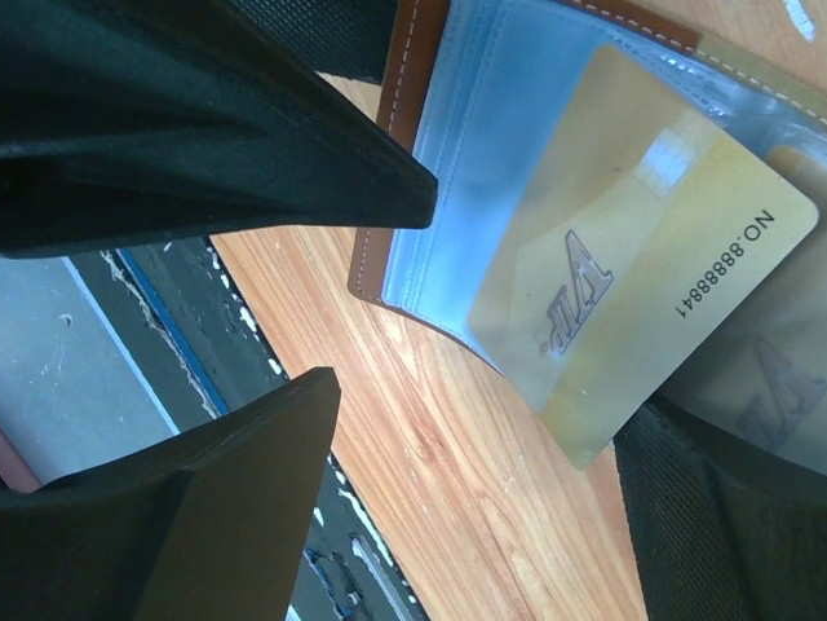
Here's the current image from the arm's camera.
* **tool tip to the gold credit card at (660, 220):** 68mm.
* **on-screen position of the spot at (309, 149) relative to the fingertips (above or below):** Above.
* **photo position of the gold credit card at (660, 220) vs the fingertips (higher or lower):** Higher.
